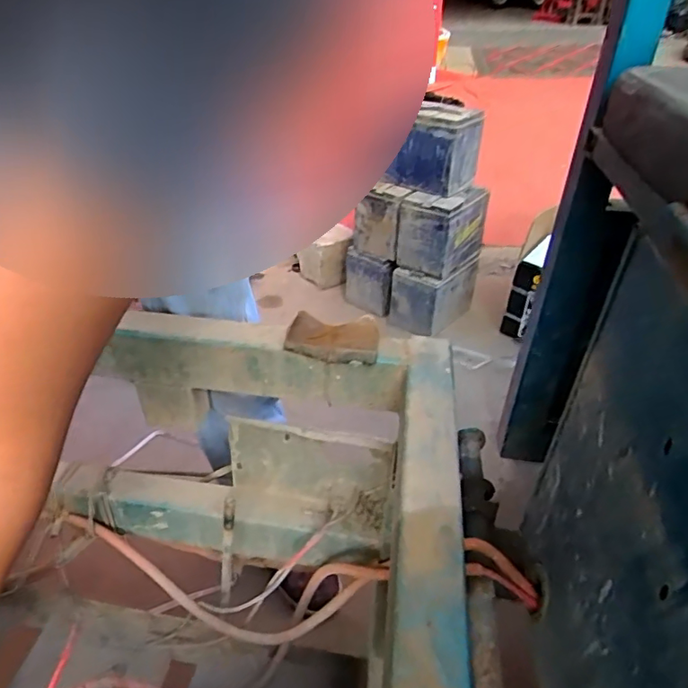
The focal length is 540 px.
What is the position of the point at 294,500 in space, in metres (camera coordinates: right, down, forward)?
(-0.052, 0.163, 0.550)

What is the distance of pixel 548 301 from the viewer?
1.909 ft

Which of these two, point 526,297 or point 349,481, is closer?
point 349,481

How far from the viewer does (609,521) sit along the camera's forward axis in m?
0.333

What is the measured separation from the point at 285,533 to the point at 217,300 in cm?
25.1

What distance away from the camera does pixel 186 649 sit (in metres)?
0.545

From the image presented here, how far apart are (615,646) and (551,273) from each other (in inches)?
14.92

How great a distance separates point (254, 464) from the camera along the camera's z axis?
1.751ft

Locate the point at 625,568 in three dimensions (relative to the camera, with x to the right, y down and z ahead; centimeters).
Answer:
(15.5, 12.4, 30.6)

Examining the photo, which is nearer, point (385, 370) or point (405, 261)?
point (385, 370)

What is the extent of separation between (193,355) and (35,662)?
0.358 meters

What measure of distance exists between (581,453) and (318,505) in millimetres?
257

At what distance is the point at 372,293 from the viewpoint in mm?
1668

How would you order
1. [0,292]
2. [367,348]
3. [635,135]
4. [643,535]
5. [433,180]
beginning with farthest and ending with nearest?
[433,180] > [367,348] > [635,135] > [643,535] > [0,292]

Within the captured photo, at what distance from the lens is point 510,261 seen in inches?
84.07

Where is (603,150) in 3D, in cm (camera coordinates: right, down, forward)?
(20.6, -15.5, 45.3)

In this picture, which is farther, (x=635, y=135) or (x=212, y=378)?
(x=212, y=378)

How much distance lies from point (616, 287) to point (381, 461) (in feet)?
0.808

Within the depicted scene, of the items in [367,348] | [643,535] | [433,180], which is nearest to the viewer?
[643,535]

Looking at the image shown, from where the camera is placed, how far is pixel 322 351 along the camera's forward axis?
1.582 ft

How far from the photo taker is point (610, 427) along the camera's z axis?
34.9cm

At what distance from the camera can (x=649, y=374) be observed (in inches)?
12.80

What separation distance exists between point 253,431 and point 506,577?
253mm
